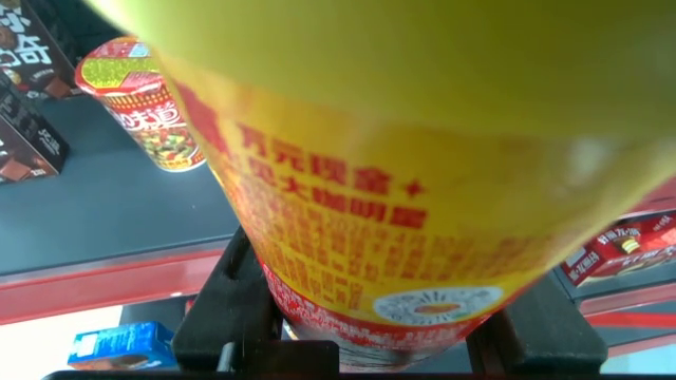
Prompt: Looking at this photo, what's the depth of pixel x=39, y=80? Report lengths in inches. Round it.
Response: 15 inches

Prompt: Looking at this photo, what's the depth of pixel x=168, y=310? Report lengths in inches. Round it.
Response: 25 inches

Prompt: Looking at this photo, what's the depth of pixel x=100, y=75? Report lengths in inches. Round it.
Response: 10 inches

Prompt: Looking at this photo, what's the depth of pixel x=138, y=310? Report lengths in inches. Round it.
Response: 25 inches

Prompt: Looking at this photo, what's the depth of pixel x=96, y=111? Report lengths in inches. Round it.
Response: 16 inches

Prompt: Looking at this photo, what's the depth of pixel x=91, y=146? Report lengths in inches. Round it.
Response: 15 inches

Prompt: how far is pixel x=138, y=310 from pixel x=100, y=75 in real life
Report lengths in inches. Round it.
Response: 20 inches

